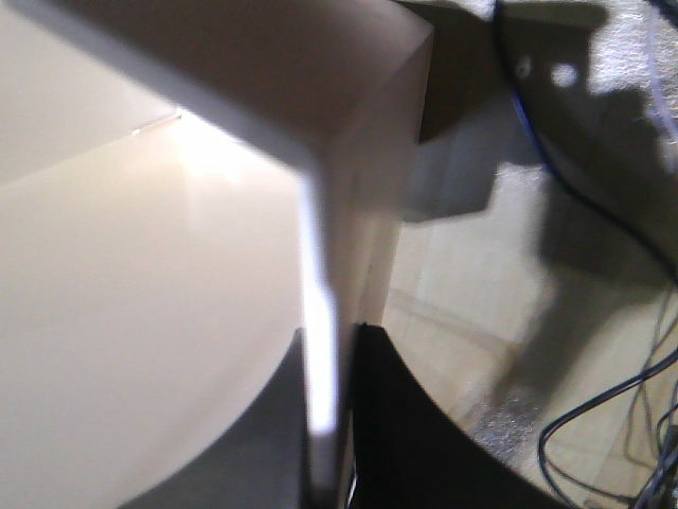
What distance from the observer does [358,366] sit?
100 mm

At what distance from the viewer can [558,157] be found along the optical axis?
1.758 ft

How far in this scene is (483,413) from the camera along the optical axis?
0.72 meters

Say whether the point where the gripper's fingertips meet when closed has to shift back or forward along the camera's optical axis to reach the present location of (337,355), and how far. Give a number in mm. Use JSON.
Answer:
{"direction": "back", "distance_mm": 22}

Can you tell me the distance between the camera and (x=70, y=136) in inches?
17.40

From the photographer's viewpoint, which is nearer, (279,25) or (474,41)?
(279,25)

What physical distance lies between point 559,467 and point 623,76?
50.1 centimetres

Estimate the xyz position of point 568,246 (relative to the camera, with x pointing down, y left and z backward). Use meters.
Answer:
(0.011, -0.243, -0.567)

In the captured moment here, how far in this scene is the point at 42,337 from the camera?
10.57 inches

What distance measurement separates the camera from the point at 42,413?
0.740ft

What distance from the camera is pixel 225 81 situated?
11.8 cm

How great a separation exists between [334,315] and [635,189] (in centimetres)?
52.0

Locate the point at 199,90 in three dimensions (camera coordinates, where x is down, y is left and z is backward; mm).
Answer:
(-31, 30, -111)

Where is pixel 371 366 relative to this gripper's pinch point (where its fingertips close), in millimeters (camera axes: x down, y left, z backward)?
(-6, -6, 23)

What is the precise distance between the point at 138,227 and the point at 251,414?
0.34m

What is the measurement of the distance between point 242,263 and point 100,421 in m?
0.16

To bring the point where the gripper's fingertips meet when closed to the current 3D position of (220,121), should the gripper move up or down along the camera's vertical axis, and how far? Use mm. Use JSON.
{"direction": "up", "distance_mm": 53}

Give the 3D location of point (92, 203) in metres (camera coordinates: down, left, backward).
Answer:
(-0.026, 0.191, -0.406)

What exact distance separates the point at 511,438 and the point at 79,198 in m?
0.61

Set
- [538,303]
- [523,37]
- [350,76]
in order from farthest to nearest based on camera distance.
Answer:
[538,303] > [523,37] > [350,76]

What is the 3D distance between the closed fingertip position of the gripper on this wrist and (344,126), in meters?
0.06

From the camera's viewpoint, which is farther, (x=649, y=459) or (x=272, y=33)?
(x=649, y=459)

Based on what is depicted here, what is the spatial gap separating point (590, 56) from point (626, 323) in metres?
0.28

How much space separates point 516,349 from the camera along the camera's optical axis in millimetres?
647

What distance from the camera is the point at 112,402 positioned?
238mm

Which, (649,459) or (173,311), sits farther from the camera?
(649,459)

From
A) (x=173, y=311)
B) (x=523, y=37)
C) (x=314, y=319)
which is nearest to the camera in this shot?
(x=314, y=319)
